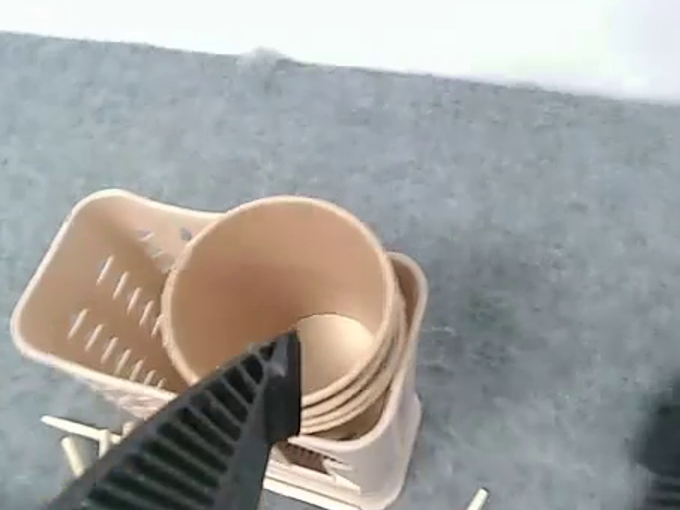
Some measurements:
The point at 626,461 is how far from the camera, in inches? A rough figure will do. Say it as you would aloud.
fourteen inches
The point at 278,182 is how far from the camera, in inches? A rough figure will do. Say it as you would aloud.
eighteen inches
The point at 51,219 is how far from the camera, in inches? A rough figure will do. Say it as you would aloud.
nineteen inches
